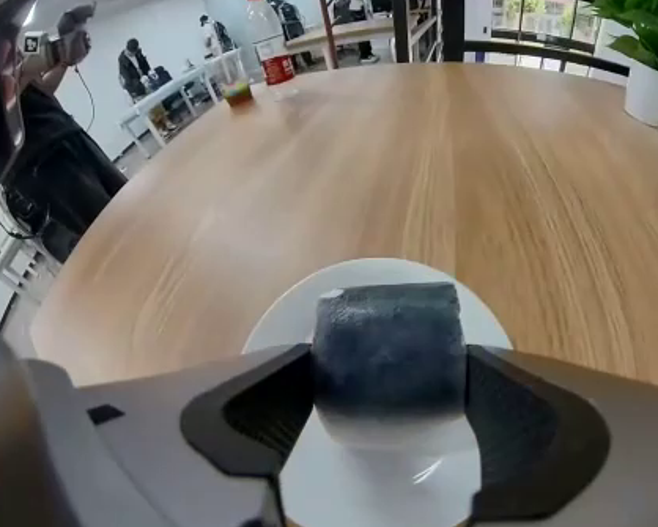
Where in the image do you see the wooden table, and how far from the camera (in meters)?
(539, 195), 0.146 meters

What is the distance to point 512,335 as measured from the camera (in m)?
0.108

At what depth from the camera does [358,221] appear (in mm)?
189

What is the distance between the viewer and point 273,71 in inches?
14.74

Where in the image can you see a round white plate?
[384, 491]

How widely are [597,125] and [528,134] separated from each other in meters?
0.148

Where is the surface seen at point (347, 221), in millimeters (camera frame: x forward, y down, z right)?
(193, -35, 14)

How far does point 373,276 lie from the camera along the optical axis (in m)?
0.147

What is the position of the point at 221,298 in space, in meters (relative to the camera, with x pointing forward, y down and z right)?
(0.188, 0.028, -0.085)

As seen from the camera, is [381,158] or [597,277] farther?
[381,158]

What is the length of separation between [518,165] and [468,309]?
16.7 centimetres

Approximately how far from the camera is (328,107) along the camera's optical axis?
347 millimetres

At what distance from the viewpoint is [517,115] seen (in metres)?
0.215

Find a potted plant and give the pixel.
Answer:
(654, 66)

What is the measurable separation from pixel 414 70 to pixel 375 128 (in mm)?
289

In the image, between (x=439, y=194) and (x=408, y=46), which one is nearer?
(x=439, y=194)

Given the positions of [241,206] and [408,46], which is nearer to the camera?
[241,206]

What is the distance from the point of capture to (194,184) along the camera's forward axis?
317 mm

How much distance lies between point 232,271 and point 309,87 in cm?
46.5

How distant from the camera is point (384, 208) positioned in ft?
0.617

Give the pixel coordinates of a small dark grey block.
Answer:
(388, 350)
